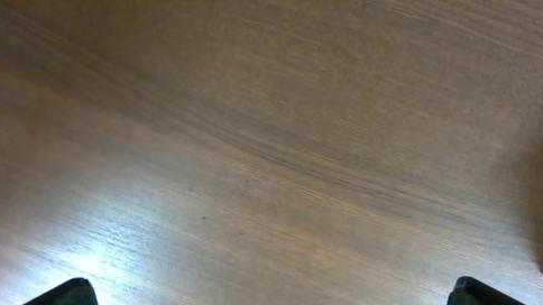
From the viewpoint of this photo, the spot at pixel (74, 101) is 0.388 metres away.
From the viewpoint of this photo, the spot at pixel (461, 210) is 0.333 metres away.
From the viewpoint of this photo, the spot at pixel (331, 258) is 0.363 metres away.
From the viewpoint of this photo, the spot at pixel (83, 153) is 0.396 metres away.
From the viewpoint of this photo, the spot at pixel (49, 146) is 0.402 metres away.
